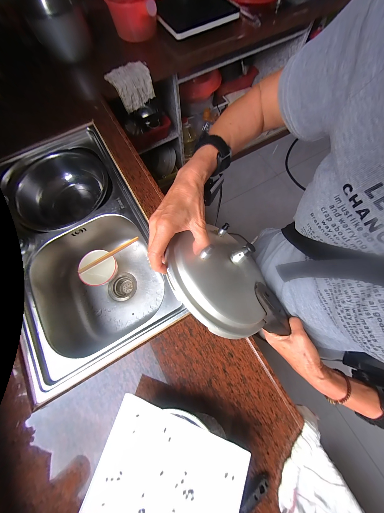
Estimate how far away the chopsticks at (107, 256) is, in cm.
63.0
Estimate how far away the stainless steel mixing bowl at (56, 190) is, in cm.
61.2
